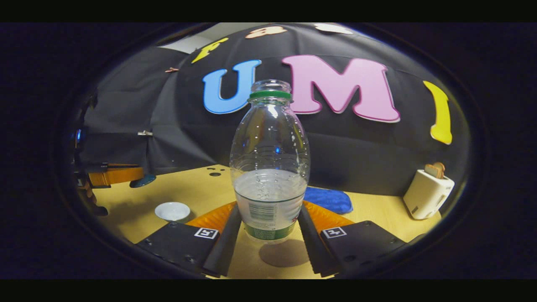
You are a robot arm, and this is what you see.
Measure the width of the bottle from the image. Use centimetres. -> 6.0
